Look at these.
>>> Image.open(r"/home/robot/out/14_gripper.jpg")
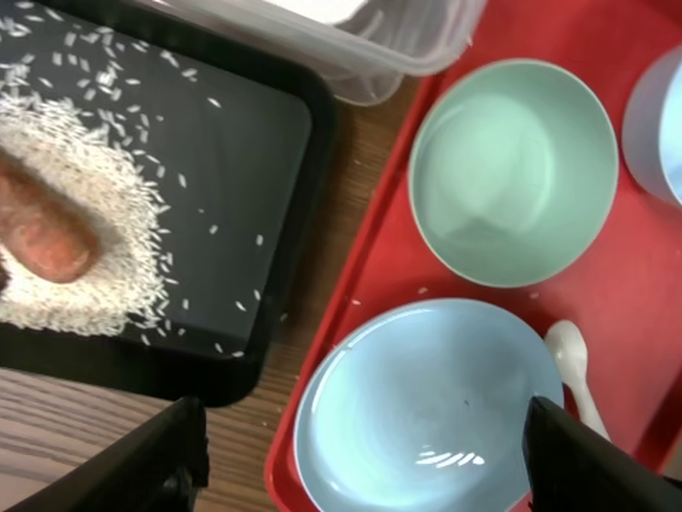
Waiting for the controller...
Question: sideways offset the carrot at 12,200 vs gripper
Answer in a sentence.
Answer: The left/right displacement of the carrot at 12,200 relative to the tool tip is 0.168m to the left.

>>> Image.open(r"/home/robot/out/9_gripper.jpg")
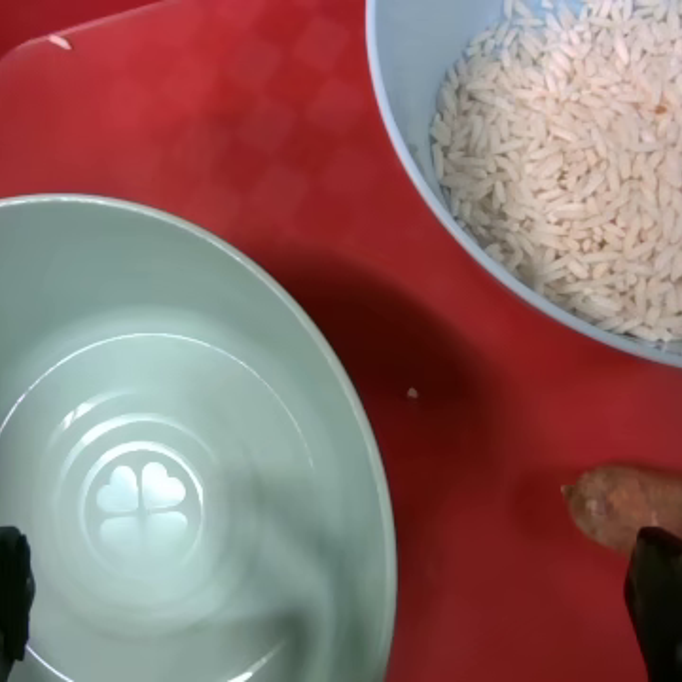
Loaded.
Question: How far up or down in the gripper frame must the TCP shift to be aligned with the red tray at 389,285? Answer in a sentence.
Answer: For the arm to point straight at the red tray at 389,285, its up/down shift in the gripper's own frame is 0.021m up.

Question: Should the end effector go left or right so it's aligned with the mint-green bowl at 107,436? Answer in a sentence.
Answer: To grasp the mint-green bowl at 107,436, the jaws have to slide left.

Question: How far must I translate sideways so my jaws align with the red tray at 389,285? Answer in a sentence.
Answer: The sideways correction needed to align the end effector with the red tray at 389,285 is 0.013m to the right.

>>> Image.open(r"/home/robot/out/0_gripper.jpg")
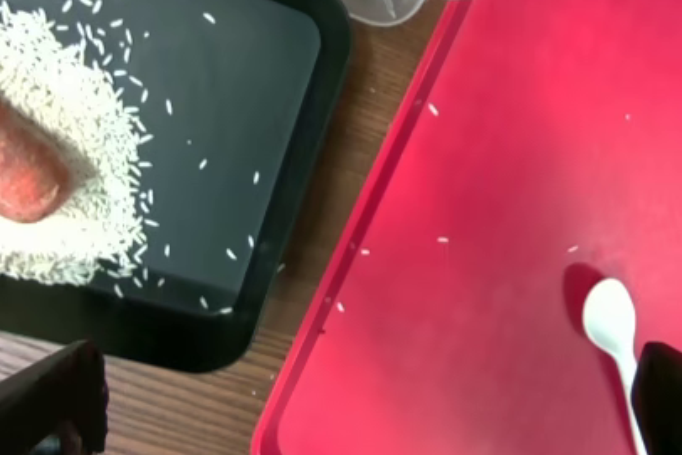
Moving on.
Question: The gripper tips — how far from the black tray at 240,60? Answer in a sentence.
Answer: The black tray at 240,60 is located 0.202m from the end effector's fingertips.

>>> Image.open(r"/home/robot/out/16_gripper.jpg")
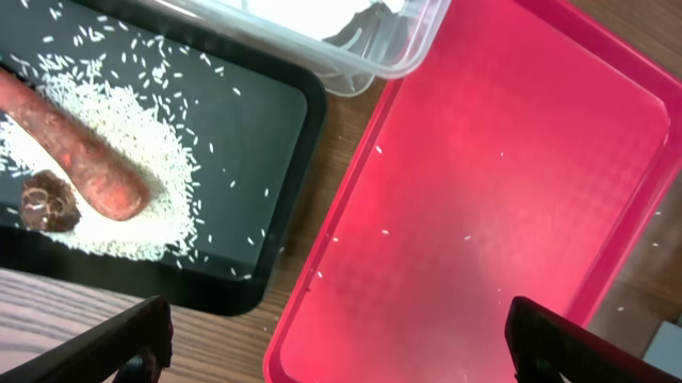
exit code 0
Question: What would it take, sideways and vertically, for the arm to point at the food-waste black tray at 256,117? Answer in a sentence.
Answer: To face the food-waste black tray at 256,117 head-on, the hand should translate 0.065m to the left and 0.007m up.

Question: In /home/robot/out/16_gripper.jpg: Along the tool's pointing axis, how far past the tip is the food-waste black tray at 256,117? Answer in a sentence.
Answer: Looking down the gripper's axis, the fingertips are behind the food-waste black tray at 256,117 by 0.192m.

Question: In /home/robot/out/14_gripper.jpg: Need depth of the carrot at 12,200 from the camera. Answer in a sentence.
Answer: Seen from the camera, the carrot at 12,200 lies at a depth of 0.215m.

